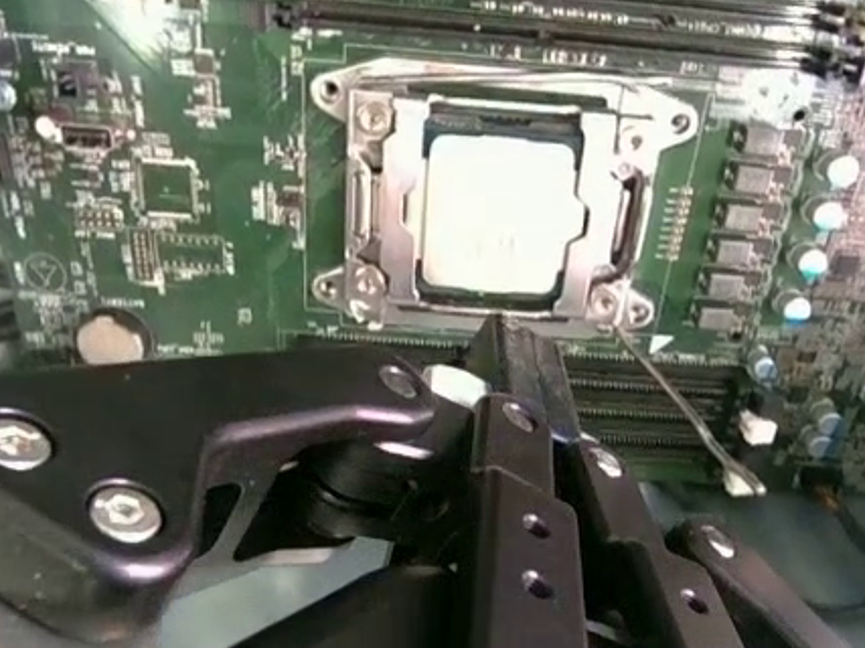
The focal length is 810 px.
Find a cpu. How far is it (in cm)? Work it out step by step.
Position in the image: (495, 213)
Edges: (423, 210), (582, 220)
Span in the image = sqrt((582 - 423)^2 + (220 - 210)^2) = 159 px
Physical span: about 4.4 cm
Distance from the camera = focal length * physical span / span in the image = 810 * 4.4 / 159 = 22.4 cm
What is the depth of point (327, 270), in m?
0.238
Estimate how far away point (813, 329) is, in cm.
24.7
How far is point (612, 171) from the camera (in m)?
0.219
